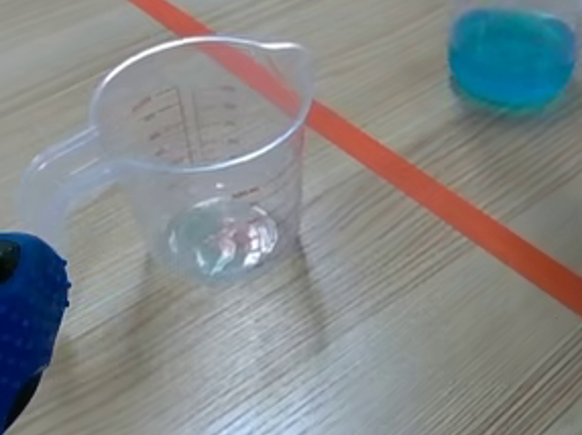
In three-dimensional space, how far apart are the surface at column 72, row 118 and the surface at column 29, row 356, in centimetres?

Somewhere around 39.5 cm.

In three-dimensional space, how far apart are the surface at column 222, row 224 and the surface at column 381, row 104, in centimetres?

Somewhere around 17.4 cm.

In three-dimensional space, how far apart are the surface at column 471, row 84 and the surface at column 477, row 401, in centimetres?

Somewhere around 21.3 cm.

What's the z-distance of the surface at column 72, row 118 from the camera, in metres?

Looks like 0.480 m.

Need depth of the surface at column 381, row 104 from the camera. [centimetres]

Maybe 47.8 cm.

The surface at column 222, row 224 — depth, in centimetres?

The depth is 34.1 cm.

